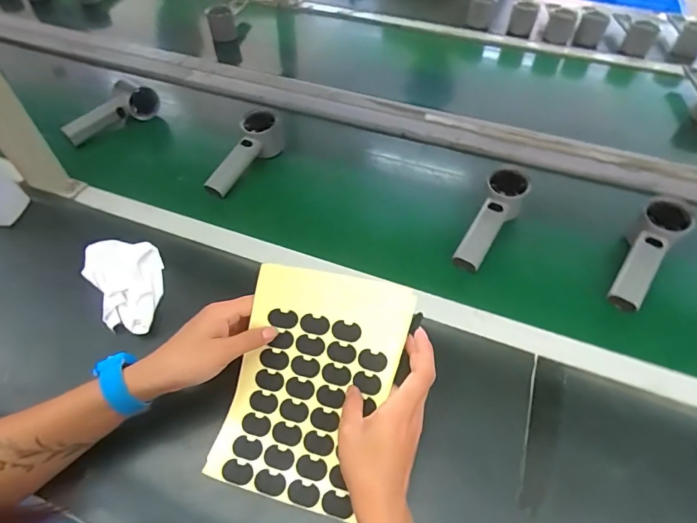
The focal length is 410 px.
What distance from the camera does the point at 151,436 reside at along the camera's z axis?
0.414m

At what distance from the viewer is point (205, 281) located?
1.730ft

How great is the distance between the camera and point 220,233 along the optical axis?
1.852ft

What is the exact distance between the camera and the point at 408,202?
618 mm

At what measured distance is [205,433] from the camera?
0.420 metres

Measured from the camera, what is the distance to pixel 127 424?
41.6 cm

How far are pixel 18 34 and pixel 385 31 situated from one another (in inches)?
32.74

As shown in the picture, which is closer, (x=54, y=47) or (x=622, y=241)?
(x=622, y=241)

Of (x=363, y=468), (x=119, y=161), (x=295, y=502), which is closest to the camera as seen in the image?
(x=363, y=468)

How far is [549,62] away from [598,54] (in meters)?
0.099

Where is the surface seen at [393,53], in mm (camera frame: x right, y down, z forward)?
(116, -536, 1066)

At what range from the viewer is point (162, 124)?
2.502 ft

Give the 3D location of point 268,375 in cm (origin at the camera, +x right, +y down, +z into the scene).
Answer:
(-8.2, 11.7, 42.3)

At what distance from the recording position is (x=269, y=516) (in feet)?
1.254

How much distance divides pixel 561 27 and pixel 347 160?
2.151ft

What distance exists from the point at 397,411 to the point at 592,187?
50.3 centimetres

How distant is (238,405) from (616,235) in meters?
0.549

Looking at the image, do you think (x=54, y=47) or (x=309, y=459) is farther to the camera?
(x=54, y=47)

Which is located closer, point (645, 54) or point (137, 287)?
point (137, 287)

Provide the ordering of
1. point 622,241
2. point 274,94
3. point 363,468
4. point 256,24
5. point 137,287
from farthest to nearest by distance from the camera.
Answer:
point 256,24 > point 274,94 > point 622,241 > point 137,287 > point 363,468

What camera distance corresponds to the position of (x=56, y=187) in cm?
60.6

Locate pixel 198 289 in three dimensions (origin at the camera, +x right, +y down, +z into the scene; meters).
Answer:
(-0.190, 0.035, 0.523)

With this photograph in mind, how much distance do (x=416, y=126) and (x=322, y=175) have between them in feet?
0.680
